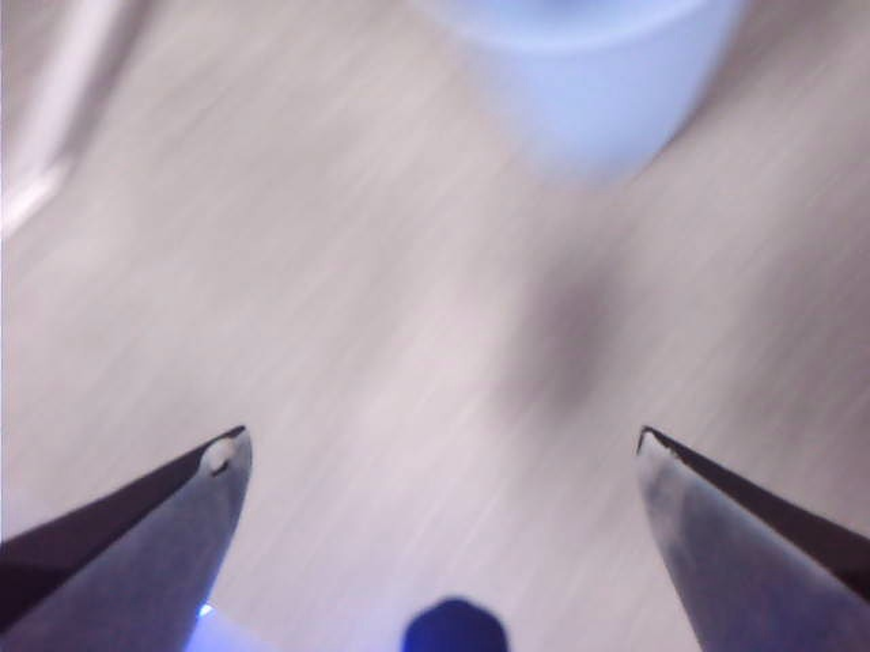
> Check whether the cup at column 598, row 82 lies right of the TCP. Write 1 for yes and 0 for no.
1
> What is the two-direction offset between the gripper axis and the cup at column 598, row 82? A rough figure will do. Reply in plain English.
To center the cup at column 598, row 82 on the tool axis, the gripper moves 3 cm to the right and 7 cm up.
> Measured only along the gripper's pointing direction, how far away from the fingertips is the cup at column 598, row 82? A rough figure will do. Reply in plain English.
Measured along the approach axis, the fingertips are short of the cup at column 598, row 82 by 2 cm.
